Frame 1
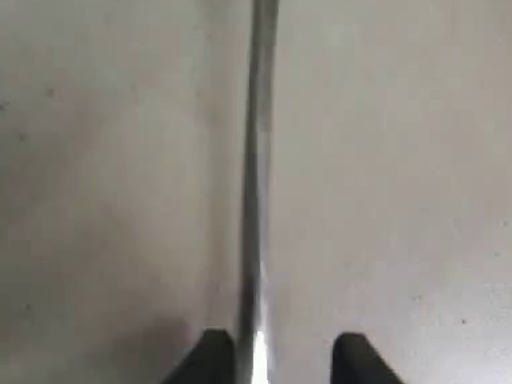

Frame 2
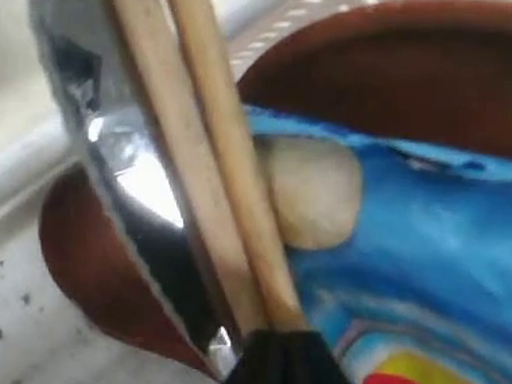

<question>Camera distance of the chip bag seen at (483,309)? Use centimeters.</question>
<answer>I'd say 8.7 cm.</answer>
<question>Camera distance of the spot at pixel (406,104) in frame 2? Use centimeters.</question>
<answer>The depth is 11.4 cm.</answer>
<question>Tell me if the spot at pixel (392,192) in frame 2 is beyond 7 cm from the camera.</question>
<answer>yes</answer>
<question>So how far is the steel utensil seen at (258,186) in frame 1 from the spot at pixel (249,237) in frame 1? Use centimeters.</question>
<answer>Straight line: 1.1 cm.</answer>
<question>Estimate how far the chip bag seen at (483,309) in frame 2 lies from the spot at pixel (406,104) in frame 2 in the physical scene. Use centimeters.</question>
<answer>The distance is about 4.1 cm.</answer>
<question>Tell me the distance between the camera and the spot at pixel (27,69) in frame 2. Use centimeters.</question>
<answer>17.3 cm or so.</answer>
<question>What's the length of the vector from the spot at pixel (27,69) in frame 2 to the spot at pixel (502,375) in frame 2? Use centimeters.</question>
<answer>Roughly 13.5 cm.</answer>
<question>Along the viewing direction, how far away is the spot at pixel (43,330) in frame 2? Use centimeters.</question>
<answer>Its depth is about 17.2 cm.</answer>
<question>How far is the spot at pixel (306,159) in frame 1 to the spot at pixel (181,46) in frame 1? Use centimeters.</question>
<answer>My estimate is 3.8 cm.</answer>
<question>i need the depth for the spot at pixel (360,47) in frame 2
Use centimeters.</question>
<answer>11.2 cm from the camera.</answer>
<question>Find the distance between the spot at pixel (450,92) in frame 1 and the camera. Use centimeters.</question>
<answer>Estimated at 16.3 cm.</answer>
